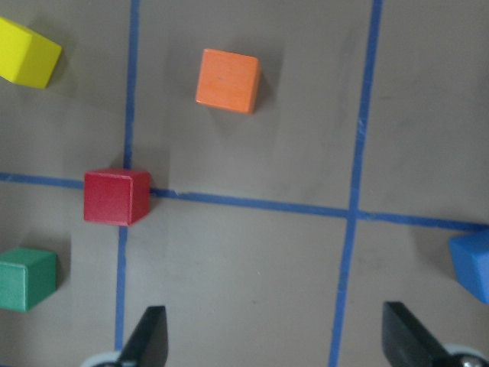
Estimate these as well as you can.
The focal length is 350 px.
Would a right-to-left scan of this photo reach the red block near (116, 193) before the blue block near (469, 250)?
no
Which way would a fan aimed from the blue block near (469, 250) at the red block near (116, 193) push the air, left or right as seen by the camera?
left
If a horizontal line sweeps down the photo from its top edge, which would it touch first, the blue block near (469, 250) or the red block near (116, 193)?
the red block
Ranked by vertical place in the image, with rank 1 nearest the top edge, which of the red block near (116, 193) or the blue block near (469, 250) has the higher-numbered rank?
the blue block
